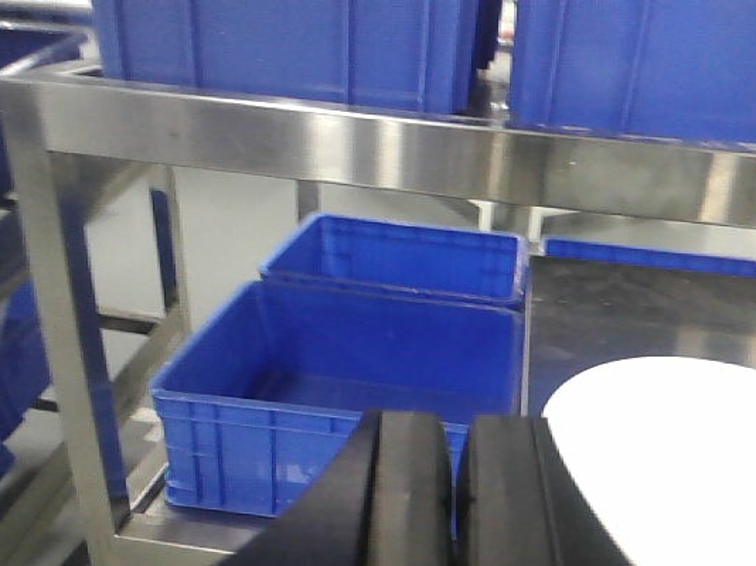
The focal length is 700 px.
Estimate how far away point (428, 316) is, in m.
1.088
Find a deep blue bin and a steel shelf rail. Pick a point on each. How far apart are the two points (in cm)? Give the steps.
Deep blue bin: at (371, 53), depth: about 58.7 cm
Steel shelf rail: at (67, 116), depth: about 59.7 cm
Offset in the image plane: about 26.1 cm
Depth offset = 59.7 - 58.7 = 1.0 cm
Distance = sqrt(offset in the image plane^2 + depth offset^2) = sqrt(26.1^2 + 1.0^2) = 26.1 cm
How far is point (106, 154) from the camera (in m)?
0.605
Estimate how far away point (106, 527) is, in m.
0.825
